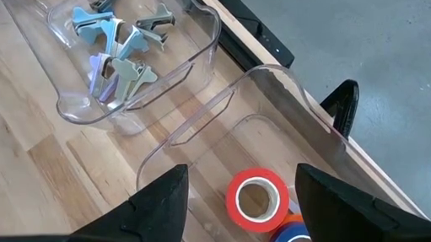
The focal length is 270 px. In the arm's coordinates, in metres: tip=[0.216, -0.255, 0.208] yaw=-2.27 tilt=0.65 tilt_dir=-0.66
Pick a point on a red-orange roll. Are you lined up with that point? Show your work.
Red-orange roll: pixel (254, 199)
Going straight down, the gripper lands at: (236, 195)
Offset right in the picture ~ 0.023 m
Offset up in the picture ~ -0.001 m
Picture right, in the arm's axes = (cos(yaw), sin(yaw)) = (cos(-2.27), sin(-2.27)) = (-0.644, -0.765)
Picture up, in the arm's axes = (-sin(yaw), cos(yaw)) = (0.765, -0.644)
Move = offset right * picture right + offset up * picture up = 0.023 * (-0.644, -0.765) + (-0.001) * (0.765, -0.644) = (-0.016, -0.017) m
Target = tip + move = (0.216, -0.255) + (-0.016, -0.017) = (0.200, -0.272) m
Distance to move = sqrt((-0.016)**2 + (-0.017)**2) = 0.023 m
Lined up (within 0.02 m)? 0.023 >= 0.02, so no
